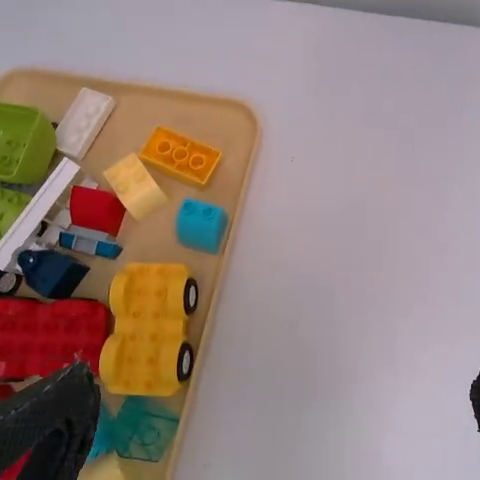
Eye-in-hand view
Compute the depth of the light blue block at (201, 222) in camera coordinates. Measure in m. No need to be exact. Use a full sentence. The camera is separated from the light blue block at (201, 222) by 0.30 m.
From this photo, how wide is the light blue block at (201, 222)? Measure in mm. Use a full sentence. The width across the light blue block at (201, 222) works out to 39 mm.
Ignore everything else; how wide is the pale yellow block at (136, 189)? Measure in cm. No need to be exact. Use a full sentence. The width across the pale yellow block at (136, 189) works out to 3 cm.
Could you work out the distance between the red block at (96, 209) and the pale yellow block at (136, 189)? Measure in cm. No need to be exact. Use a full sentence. The segment joining the red block at (96, 209) and the pale yellow block at (136, 189) has a length of 3 cm.
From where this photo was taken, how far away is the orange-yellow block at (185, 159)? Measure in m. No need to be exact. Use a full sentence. The orange-yellow block at (185, 159) lies at roughly 0.32 m from the camera.
